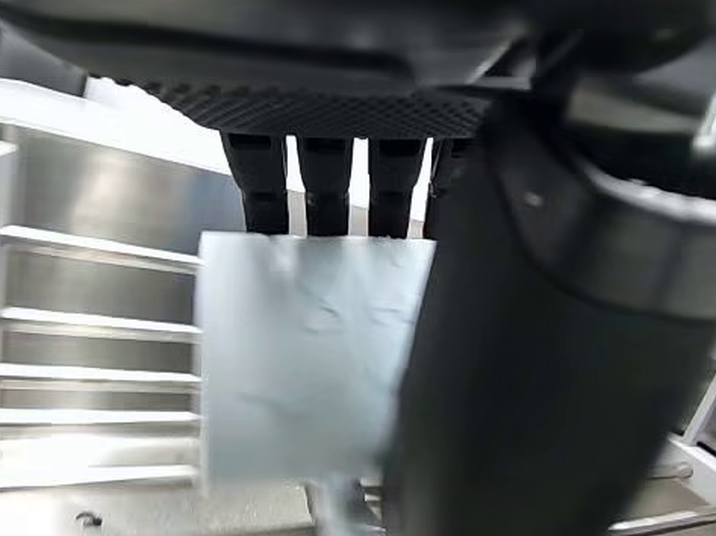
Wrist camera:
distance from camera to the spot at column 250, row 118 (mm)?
approx. 79 millimetres
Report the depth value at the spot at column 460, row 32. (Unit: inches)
approx. 2.0 inches
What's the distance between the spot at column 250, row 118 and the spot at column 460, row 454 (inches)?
approx. 2.5 inches
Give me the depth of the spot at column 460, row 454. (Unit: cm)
approx. 6.5 centimetres
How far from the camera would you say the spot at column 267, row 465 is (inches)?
approx. 3.9 inches
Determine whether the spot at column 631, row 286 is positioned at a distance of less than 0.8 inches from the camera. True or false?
false
